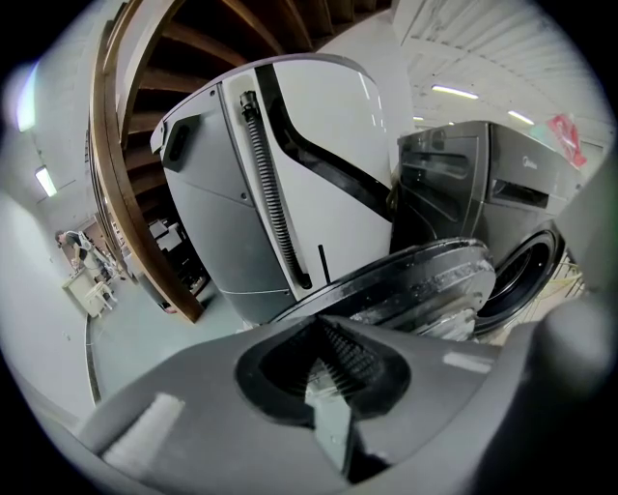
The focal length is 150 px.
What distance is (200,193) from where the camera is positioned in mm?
290

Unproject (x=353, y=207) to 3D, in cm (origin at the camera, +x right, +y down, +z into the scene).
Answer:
(9.5, -8.8, 32.0)

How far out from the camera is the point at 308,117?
8.96 inches

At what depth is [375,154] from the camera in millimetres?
290

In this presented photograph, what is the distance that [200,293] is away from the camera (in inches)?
42.66

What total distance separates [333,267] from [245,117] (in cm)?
40.7

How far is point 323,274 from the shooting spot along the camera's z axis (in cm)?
40.3

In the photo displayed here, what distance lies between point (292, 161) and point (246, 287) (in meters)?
0.40

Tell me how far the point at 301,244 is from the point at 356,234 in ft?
0.46

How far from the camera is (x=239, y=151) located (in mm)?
246

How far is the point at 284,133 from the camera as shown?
0.781 ft

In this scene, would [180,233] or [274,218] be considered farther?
[180,233]

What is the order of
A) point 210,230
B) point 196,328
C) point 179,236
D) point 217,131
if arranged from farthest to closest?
point 179,236
point 196,328
point 210,230
point 217,131

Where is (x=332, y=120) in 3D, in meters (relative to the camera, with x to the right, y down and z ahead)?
(0.040, -0.251, 0.235)

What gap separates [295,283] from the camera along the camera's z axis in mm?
418

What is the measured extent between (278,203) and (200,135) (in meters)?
0.24

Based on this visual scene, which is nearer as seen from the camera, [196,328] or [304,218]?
[304,218]
